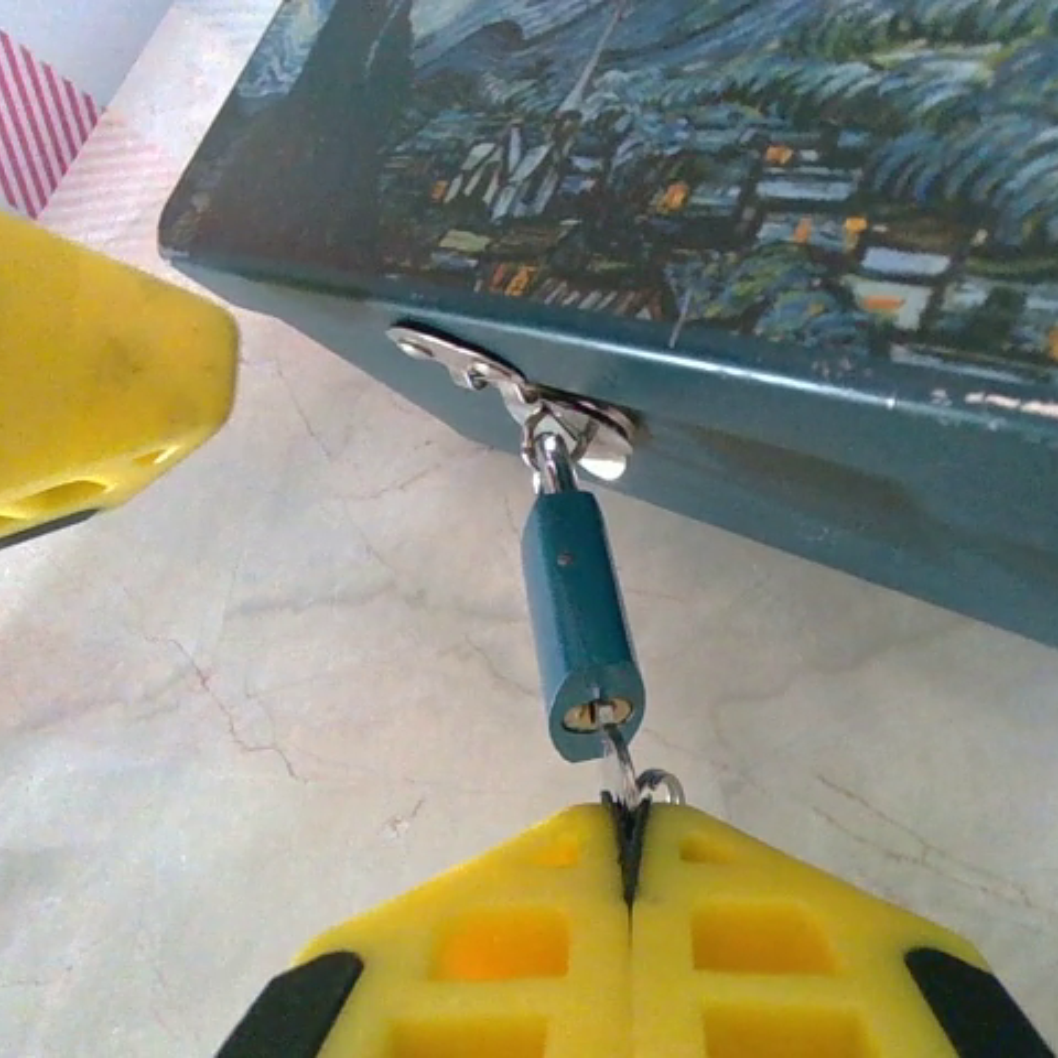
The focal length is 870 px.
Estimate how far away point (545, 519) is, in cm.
9.9
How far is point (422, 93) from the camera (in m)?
0.112
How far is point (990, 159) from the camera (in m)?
0.062
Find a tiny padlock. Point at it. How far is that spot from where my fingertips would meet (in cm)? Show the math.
Where the fingertips would meet: at (629, 858), depth ~ 9.3 cm
Tiny padlock: at (589, 673), depth ~ 9.0 cm
Ahead = object depth - fingertip depth = 9.0 - 9.3 = -0.3 cm
Right of the fingertips ~ -0.4 cm
Down from the fingertips ~ -2.0 cm
Total distance = sqrt(ahead**2 + right**2 + down**2) = sqrt((-0.3)**2 + (-0.4)**2 + (-2.0)**2) = 2.1 cm
